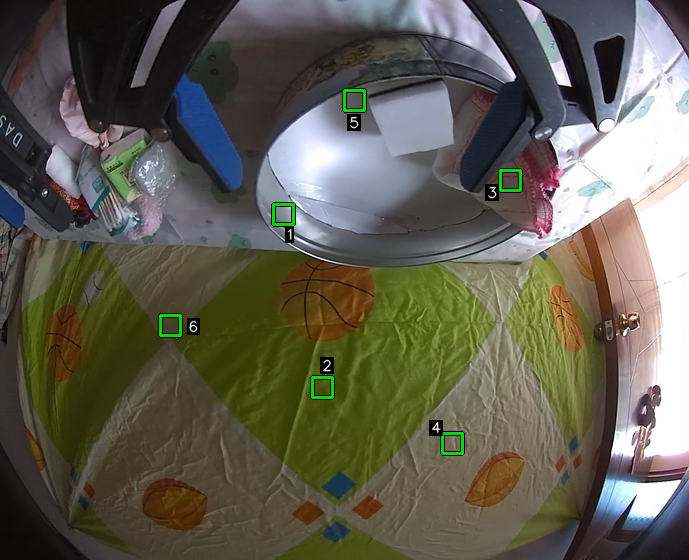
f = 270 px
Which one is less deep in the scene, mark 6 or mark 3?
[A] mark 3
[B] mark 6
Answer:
A
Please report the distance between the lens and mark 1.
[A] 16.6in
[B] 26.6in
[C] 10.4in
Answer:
C
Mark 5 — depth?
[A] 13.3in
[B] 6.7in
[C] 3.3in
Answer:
B
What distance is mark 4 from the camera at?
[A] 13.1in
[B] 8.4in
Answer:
A
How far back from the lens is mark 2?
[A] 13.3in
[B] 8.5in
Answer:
A
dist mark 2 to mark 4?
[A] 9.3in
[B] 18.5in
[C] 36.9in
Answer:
A
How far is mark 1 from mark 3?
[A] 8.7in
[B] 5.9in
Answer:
A
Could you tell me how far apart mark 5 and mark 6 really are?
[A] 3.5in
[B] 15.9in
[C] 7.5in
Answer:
B
